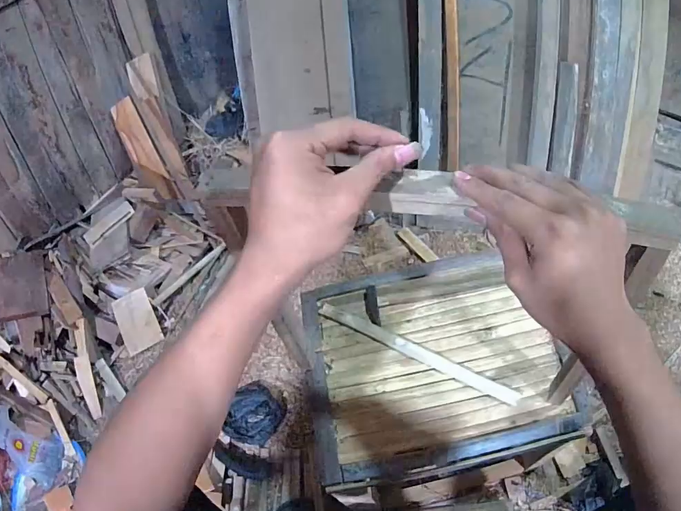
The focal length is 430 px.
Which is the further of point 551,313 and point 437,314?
point 437,314

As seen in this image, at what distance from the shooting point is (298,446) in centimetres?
90.0

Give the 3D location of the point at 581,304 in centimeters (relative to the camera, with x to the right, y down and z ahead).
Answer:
(14.6, 2.5, 22.8)

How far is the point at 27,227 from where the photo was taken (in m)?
1.373

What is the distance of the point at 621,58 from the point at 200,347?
3.797ft

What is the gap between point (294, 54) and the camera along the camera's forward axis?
3.827 feet

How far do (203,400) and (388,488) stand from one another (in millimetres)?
652

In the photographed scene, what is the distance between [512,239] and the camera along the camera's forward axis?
0.868 ft

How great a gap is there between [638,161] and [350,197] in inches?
44.46

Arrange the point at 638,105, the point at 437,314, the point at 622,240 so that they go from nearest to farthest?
the point at 622,240, the point at 437,314, the point at 638,105

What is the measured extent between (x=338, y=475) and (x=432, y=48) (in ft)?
3.276

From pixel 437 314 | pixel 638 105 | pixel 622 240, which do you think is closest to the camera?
pixel 622 240

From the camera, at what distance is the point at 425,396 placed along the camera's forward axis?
575 millimetres

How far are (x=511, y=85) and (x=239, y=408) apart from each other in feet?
3.579

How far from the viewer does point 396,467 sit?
1.705 feet

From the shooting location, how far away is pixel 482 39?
99.5cm

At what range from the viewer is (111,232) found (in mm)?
1306

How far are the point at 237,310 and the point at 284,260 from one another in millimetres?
43

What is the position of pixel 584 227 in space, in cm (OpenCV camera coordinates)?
(14.3, -2.2, 22.2)

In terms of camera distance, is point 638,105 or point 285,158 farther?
point 638,105

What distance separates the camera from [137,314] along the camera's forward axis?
4.039ft

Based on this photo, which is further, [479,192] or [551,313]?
[479,192]

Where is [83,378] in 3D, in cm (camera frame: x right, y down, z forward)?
(-82.8, 35.2, 113.3)
